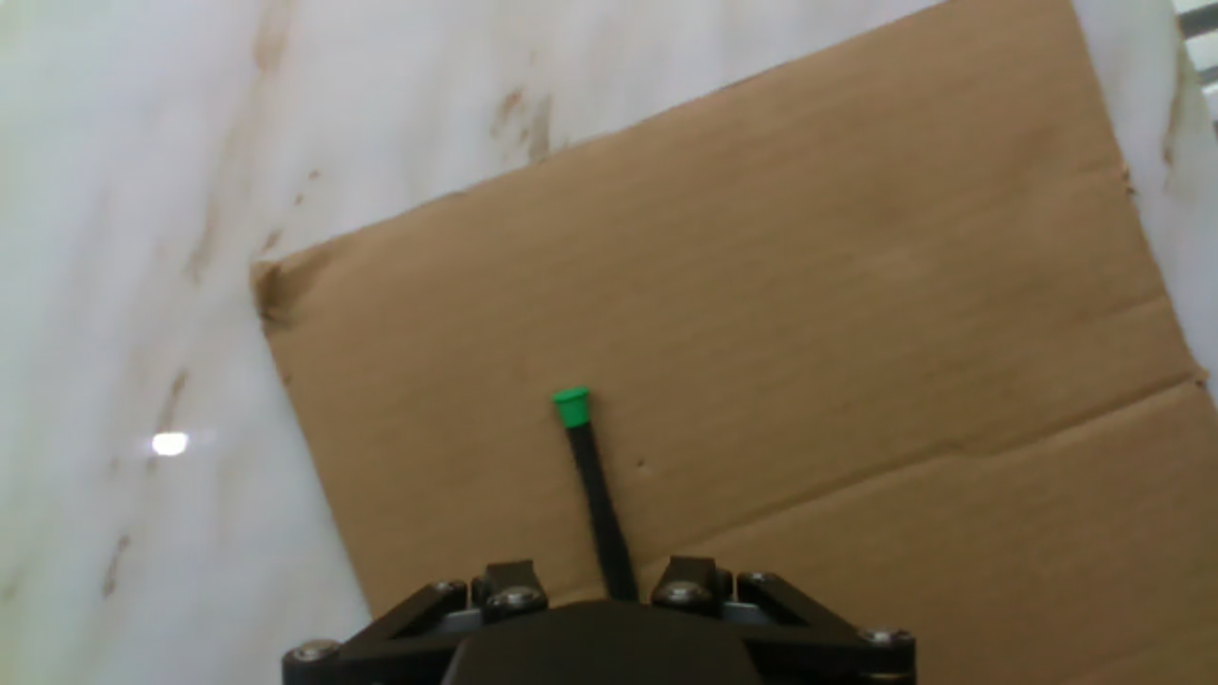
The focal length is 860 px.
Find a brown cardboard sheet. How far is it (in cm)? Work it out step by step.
Pixel: (830, 273)
Edge pixels: (365, 593), (1171, 309)
Apparent size = √((1171 − 365)² + (593 − 309)²) = 855 px
True size ≈ 29.1 cm
Distance = focal length × true size / apparent size = 860 × 29.1 / 855 = 29.3 cm
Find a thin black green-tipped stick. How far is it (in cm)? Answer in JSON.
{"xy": [573, 398], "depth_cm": 28.7}
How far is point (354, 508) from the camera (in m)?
0.296
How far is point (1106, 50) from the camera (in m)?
0.297
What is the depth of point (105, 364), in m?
0.302
